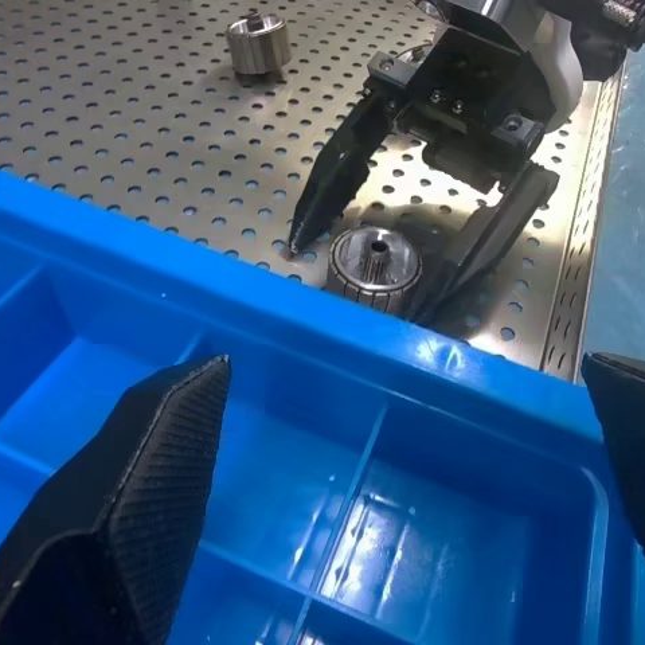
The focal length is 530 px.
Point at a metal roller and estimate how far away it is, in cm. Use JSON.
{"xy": [260, 47], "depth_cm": 28.9}
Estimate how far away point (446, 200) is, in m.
0.260
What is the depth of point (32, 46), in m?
0.310
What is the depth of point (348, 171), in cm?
22.5
